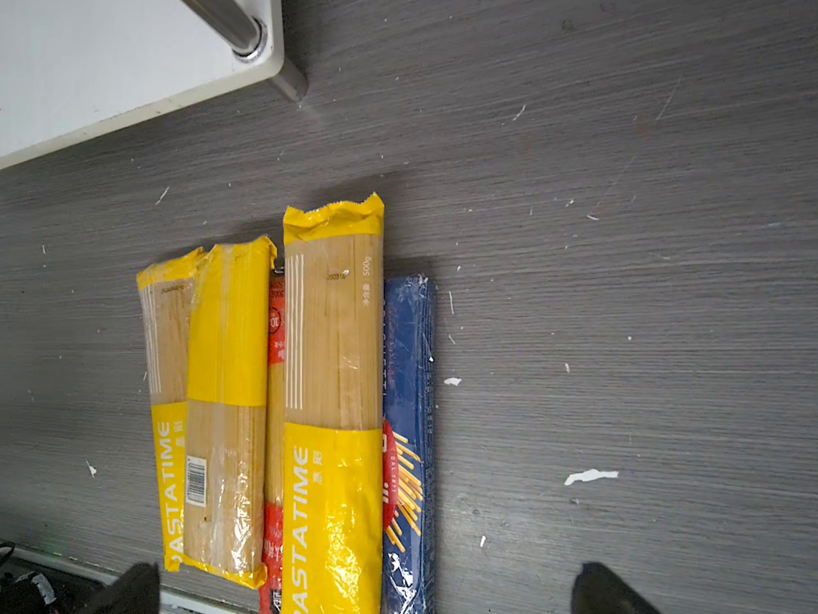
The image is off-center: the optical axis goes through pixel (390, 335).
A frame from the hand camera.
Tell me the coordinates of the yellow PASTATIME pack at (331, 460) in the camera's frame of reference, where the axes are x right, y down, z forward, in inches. (-1.3, 3.2, 11.9)
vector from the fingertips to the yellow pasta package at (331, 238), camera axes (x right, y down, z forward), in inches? (-1.4, -4.6, 8.4)
